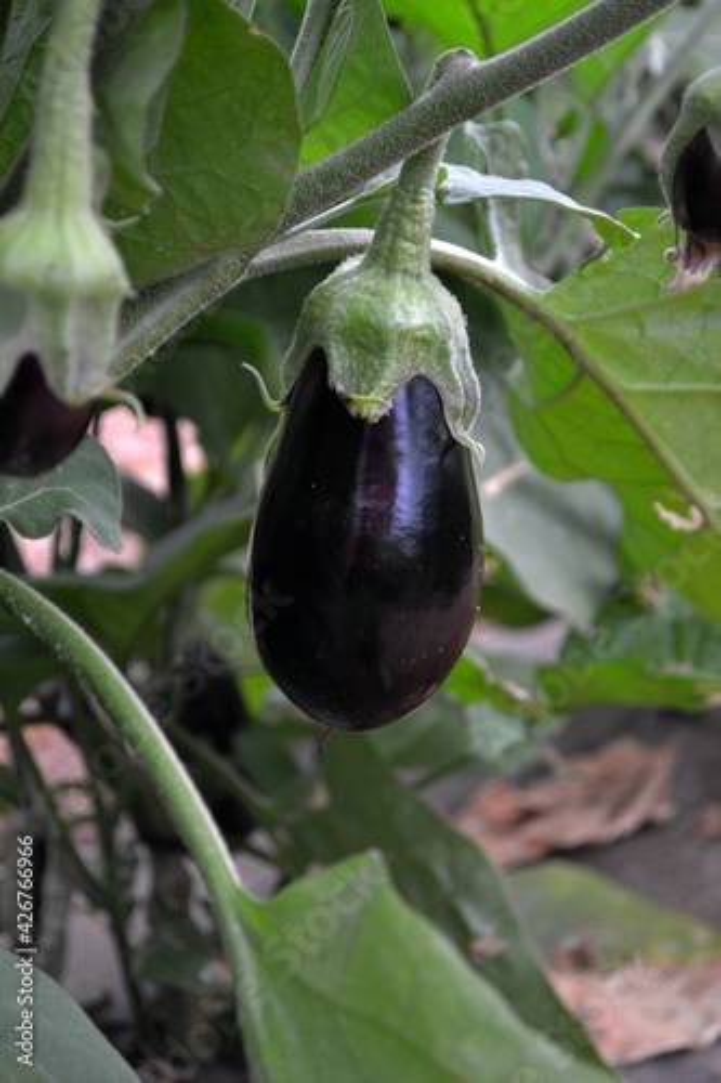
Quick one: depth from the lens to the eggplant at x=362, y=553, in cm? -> ~79.3 centimetres
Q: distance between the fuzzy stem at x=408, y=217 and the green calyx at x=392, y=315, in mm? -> ~32 millimetres
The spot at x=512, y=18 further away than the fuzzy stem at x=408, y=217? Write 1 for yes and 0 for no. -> 1
